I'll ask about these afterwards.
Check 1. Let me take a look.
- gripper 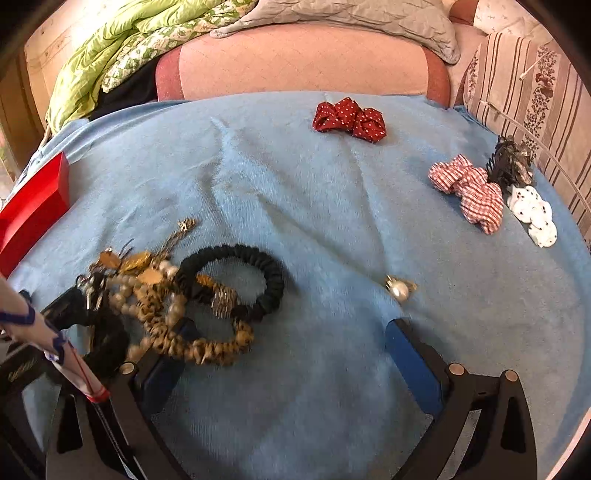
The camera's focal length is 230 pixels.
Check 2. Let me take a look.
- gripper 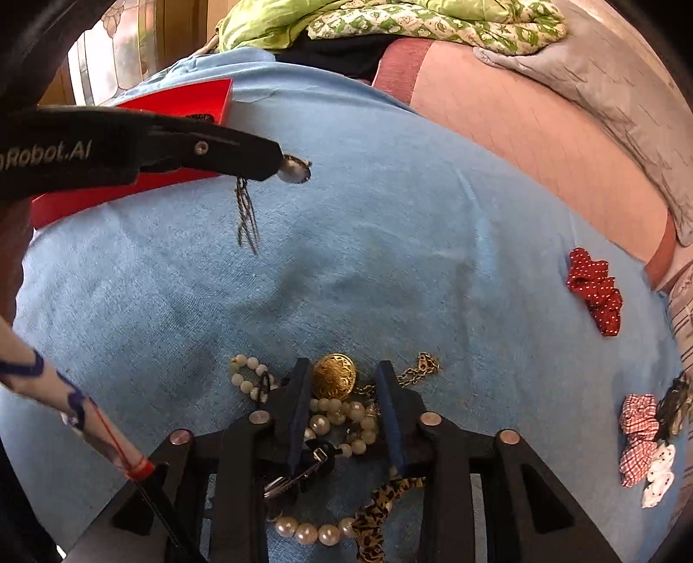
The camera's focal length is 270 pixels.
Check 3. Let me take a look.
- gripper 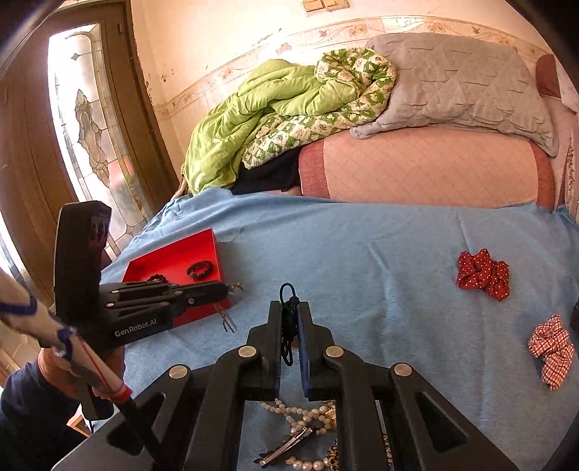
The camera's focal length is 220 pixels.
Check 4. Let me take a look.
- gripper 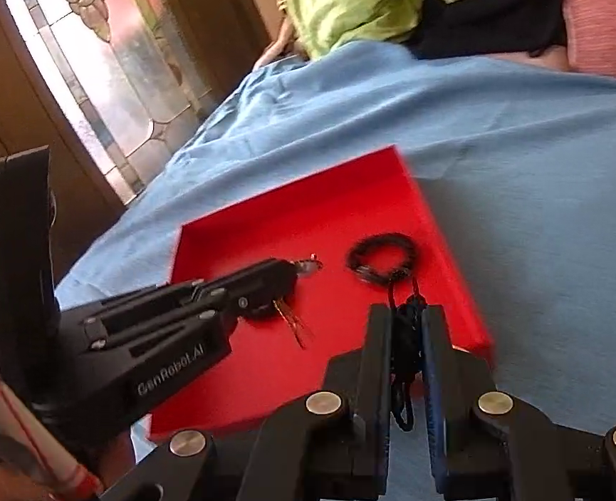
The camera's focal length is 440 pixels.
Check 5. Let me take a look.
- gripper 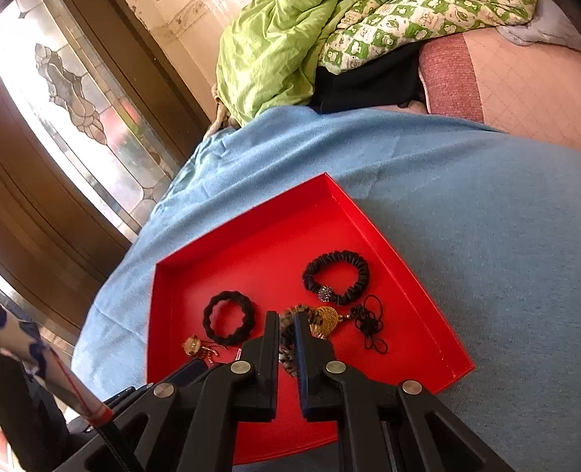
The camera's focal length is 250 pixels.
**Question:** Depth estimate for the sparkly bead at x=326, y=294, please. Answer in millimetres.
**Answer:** 190 millimetres

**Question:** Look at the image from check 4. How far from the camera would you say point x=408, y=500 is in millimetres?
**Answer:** 209 millimetres

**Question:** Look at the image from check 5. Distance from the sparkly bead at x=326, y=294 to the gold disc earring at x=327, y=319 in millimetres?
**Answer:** 20 millimetres

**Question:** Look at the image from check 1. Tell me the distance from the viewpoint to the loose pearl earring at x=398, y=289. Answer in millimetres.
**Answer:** 118 millimetres

